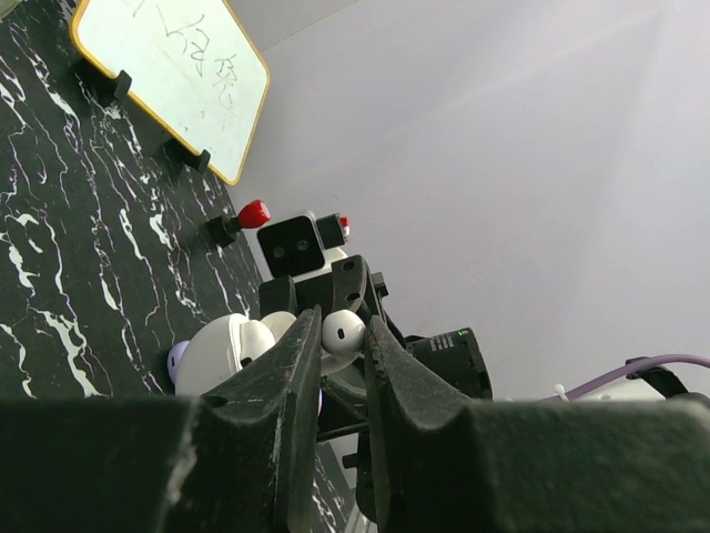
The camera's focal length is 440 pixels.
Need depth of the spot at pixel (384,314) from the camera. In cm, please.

28.7 cm

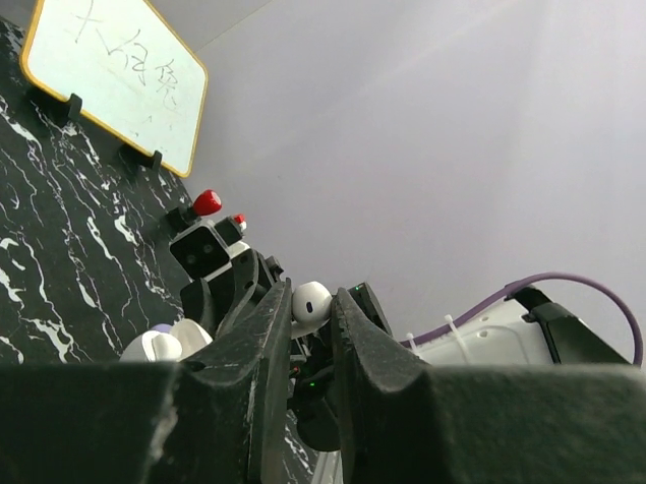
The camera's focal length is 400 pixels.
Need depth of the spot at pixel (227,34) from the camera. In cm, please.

75.3 cm

